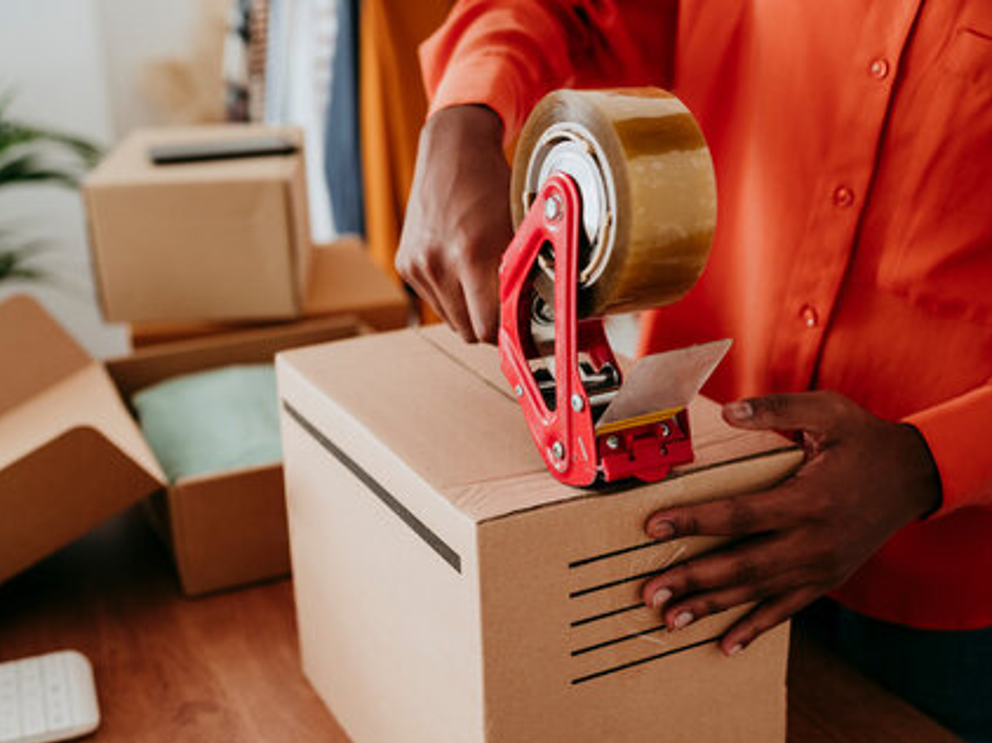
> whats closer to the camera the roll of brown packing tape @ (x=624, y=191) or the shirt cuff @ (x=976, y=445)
The roll of brown packing tape is nearer.
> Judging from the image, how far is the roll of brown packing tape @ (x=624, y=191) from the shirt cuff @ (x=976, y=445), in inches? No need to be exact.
12 inches or so.
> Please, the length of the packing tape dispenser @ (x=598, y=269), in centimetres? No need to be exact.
My estimate is 20 centimetres.
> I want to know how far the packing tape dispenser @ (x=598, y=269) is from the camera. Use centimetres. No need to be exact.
81 centimetres or so.
